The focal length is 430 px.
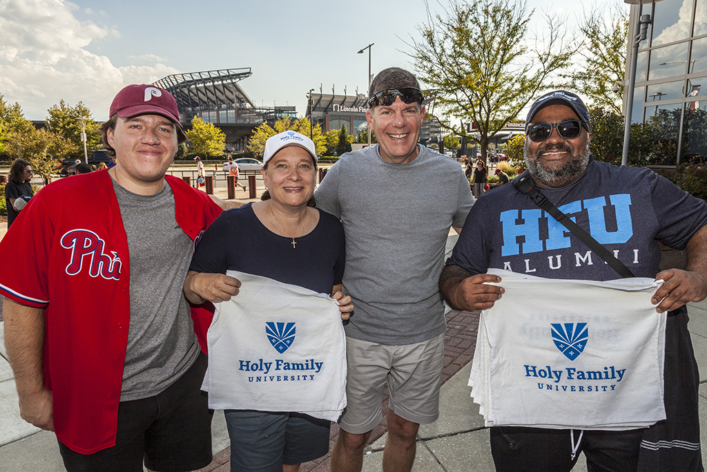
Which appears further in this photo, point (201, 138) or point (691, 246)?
point (201, 138)

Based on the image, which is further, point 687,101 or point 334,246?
point 687,101

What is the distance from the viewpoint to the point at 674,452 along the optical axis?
6.69 feet

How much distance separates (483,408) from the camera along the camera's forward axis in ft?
7.09

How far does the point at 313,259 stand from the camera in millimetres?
2361

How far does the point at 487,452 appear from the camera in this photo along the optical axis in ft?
10.6

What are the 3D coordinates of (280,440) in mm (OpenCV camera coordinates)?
(-405, 1136, 2367)

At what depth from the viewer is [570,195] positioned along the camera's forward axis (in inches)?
86.1

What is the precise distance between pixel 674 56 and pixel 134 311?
1914 centimetres

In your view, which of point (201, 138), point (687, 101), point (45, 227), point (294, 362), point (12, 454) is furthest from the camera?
point (201, 138)

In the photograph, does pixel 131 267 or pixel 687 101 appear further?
pixel 687 101

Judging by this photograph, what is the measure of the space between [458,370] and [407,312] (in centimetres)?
219

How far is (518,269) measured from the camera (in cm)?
214

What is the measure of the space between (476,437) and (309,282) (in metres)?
2.11

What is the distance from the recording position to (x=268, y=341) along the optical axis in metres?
2.29

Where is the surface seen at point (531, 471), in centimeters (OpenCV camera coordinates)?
(92, 121, 219)

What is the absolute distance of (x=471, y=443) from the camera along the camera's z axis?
332 cm

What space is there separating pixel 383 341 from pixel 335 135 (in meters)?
78.8

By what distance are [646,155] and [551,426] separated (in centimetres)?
1638

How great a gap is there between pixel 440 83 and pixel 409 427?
56.0 feet

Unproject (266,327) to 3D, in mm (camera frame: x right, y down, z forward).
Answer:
(-461, 488, 2264)

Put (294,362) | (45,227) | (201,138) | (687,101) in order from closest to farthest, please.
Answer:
1. (45,227)
2. (294,362)
3. (687,101)
4. (201,138)

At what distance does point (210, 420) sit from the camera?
2.52 metres
